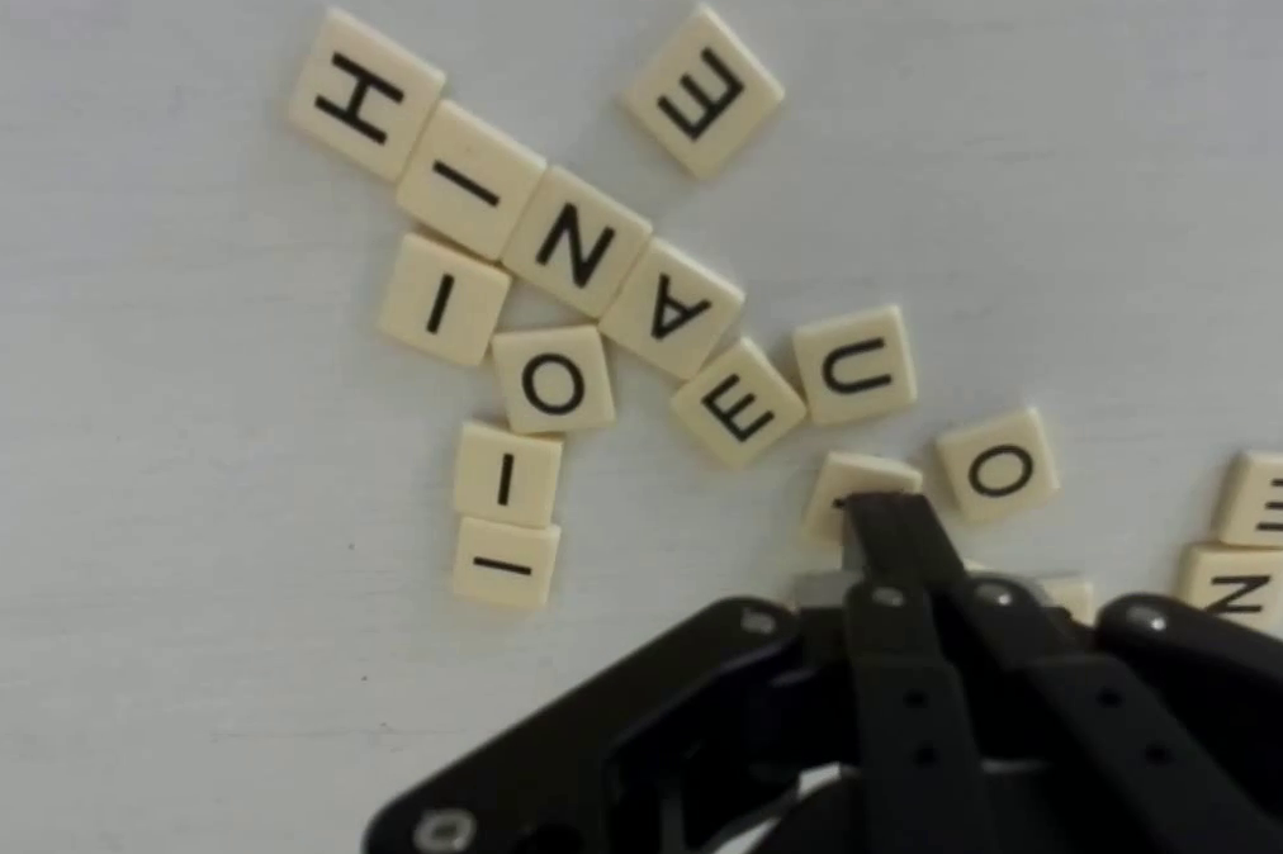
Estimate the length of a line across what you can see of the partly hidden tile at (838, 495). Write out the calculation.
Real span ≈ 2.1 cm
Opposite edges: (802, 520), (893, 460)
Span in pixels = √((893 - 802)² + (520 - 460)²) = 109 px
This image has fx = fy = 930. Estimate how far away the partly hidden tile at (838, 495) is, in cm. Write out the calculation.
Distance = focal length × real span / span in pixels = 930 × 2.1 / 109 = 17.9 cm
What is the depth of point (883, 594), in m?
0.127
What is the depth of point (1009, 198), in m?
0.150
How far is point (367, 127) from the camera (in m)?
0.142
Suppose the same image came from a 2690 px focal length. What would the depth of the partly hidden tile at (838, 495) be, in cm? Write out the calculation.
Distance = focal length × real span / span in pixels = 2690 × 2.1 / 109 = 51.8 cm
